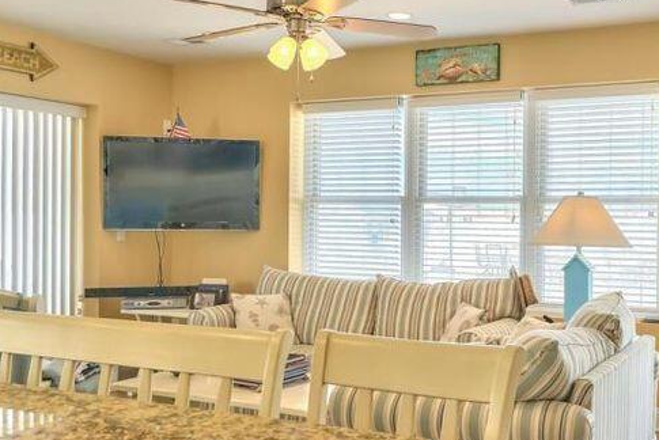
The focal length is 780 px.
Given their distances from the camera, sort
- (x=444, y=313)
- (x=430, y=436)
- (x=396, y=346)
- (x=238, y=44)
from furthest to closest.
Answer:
(x=238, y=44), (x=444, y=313), (x=430, y=436), (x=396, y=346)

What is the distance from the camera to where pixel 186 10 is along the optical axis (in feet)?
15.1

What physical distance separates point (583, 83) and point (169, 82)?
3.29 meters

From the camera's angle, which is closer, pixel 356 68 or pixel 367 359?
pixel 367 359

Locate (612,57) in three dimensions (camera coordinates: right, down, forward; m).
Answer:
(1.75, -1.01, 4.62)

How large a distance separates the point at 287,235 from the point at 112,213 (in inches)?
47.9

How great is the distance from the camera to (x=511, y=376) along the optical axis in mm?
1131

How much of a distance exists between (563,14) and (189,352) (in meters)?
3.73

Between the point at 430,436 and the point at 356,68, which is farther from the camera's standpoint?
the point at 356,68

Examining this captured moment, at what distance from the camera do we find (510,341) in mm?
2715

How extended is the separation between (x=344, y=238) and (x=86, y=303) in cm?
184

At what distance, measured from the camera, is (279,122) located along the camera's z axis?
5.91 metres

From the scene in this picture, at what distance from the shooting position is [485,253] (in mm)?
5159

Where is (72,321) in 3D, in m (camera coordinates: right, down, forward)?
(-0.45, 0.18, 1.47)

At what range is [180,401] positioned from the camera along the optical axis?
1.31 metres

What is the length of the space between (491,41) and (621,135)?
1.07m

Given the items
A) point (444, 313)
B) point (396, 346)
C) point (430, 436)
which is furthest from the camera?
point (444, 313)

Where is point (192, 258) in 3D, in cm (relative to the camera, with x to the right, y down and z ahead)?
(-106, 30, 630)

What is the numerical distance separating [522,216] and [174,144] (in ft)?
8.28

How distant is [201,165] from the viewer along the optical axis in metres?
5.77

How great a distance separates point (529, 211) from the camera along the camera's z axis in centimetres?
496

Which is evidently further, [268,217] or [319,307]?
[268,217]

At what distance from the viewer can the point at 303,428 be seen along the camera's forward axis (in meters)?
1.08
